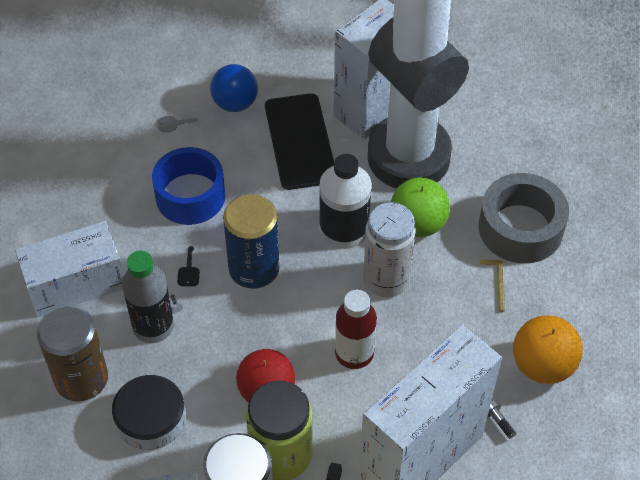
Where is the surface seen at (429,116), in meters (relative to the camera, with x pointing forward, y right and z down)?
(1.597, 0.141, -0.159)

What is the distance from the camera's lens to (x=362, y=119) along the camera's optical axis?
1.702m

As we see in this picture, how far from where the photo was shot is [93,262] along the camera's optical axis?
1.531m

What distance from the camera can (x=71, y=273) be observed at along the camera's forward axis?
4.992ft

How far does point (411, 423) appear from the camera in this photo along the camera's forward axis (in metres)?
1.271

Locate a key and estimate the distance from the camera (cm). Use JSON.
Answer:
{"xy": [188, 272], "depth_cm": 160.3}

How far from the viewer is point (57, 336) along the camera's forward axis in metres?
1.411

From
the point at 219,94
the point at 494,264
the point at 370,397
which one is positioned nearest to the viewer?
the point at 370,397

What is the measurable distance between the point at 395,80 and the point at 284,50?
0.341m

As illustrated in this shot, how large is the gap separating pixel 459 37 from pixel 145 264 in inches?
26.16

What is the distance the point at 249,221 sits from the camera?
150.3cm

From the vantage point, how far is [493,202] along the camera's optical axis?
1612 millimetres

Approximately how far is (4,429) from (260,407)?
1.098 feet

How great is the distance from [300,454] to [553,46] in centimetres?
77.8

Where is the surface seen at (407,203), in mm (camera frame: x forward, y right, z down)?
(1589, 112, -47)

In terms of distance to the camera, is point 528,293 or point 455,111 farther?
point 455,111

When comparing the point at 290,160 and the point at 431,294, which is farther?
the point at 290,160

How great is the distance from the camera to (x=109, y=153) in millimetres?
1718

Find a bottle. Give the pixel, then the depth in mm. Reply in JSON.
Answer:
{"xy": [355, 330], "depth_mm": 1454}
